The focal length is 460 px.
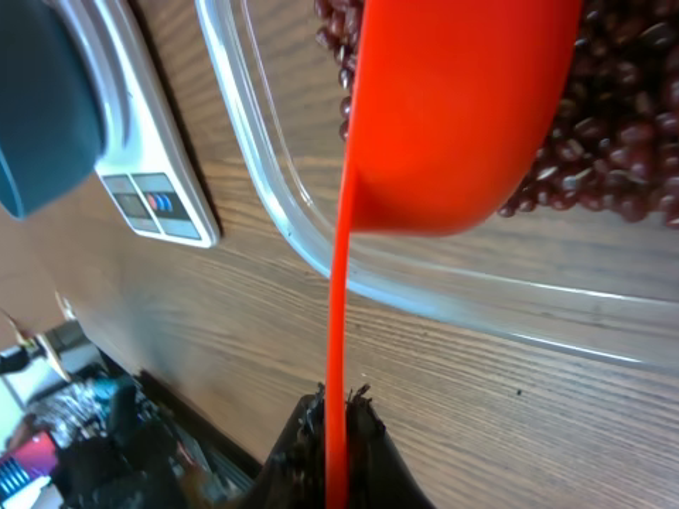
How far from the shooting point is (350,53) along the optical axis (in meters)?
0.130

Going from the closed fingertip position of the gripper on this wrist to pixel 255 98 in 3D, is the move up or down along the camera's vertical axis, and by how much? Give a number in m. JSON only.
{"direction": "up", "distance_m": 0.079}

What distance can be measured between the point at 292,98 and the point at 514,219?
0.122 meters

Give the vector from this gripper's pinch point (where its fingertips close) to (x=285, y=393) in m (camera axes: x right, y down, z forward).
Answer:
(-0.048, 0.085, 0.299)

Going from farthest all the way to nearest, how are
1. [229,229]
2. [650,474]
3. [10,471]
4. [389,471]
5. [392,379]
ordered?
[10,471], [229,229], [392,379], [650,474], [389,471]

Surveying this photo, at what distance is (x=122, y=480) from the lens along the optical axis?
0.581m

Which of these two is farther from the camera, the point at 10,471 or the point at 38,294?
the point at 10,471

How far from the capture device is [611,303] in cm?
15.6

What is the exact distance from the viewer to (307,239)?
138 mm

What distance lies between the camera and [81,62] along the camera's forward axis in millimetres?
275

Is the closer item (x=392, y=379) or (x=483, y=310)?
(x=483, y=310)

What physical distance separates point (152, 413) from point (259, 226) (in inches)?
20.16

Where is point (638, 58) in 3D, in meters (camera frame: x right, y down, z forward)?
(0.068, -0.045, 0.103)

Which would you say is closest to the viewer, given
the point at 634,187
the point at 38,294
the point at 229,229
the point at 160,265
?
the point at 634,187

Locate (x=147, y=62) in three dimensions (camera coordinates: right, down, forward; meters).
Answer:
(-0.121, -0.121, 0.288)

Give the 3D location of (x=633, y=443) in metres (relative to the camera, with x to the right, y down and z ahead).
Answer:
(0.113, 0.073, 0.174)

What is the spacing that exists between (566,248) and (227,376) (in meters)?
0.402

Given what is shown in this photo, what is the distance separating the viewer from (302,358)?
13.49 inches

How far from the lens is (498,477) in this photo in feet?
0.787

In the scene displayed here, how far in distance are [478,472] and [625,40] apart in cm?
22.6

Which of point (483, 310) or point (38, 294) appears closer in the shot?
point (483, 310)

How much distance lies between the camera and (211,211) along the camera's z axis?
0.336 meters

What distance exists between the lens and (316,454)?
68 mm

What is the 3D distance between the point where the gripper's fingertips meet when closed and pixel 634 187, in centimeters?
8.3

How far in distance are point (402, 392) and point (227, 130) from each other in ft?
0.618

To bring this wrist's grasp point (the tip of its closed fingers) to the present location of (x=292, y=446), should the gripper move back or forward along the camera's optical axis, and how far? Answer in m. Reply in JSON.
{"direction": "back", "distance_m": 0.025}

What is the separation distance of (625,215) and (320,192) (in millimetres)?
159
